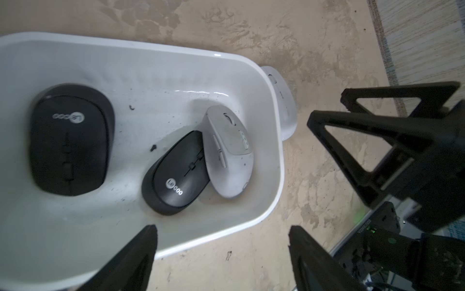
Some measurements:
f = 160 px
Input: If the end effector should aim straight at the black mouse at (x=73, y=114), what in-plane move is needed in cm?
Output: left by 12.8 centimeters and up by 4.5 centimeters
Input: If the end effector should aim straight at the white mouse at (x=226, y=144), what in-plane move is needed in cm?
Output: right by 0.2 centimeters and up by 0.8 centimeters
Input: Tool tip moves 9.7 centimeters along its heading. Still short of the black mouse at (x=73, y=114) afterwards?
Output: no
